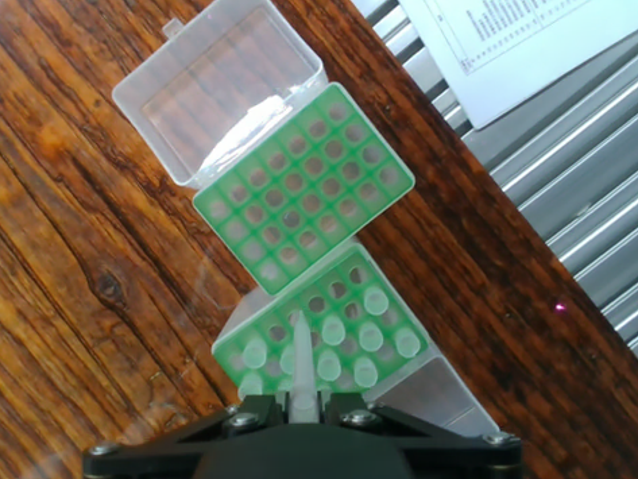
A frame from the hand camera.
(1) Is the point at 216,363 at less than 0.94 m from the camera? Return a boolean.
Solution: True
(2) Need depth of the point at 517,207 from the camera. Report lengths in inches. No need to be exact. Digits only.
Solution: 21
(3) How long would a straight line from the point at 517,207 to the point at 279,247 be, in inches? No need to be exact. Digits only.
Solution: 9
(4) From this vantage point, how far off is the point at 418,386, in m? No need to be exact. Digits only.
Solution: 0.48
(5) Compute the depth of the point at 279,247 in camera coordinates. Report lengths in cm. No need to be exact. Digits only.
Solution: 40
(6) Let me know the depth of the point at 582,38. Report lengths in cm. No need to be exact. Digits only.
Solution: 51
